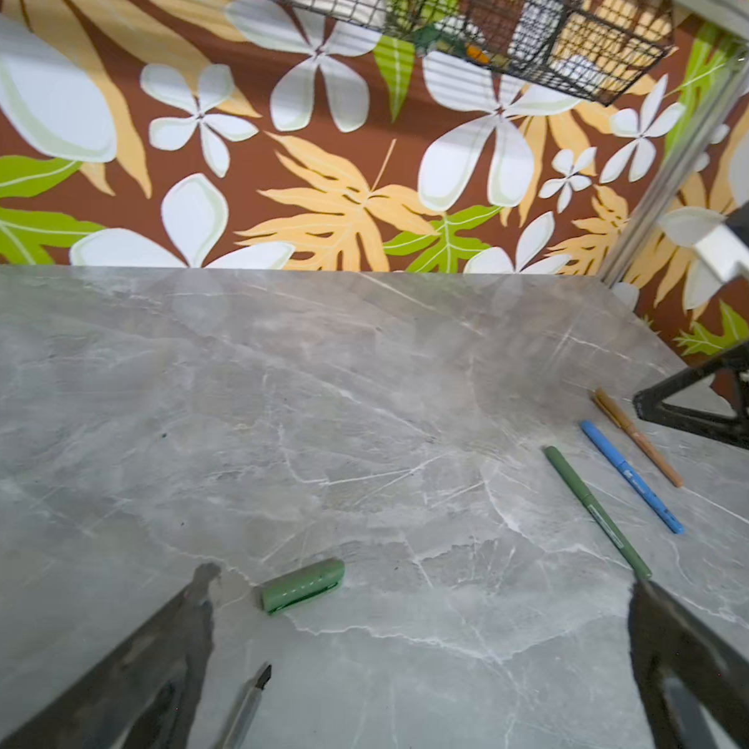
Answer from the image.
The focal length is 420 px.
[request] In the camera image, which side of the gripper is the uncapped green pen at pixel (x=248, y=703) on: left or right?
[reply] Left.
[request] How should the gripper move laterally to back off from the green pen cap at pixel (x=303, y=585): to the right or to the left?
[reply] Right.
[request] Which vertical direction in the frame moves the gripper away from the uncapped green pen at pixel (x=248, y=703)?
[reply] Up.
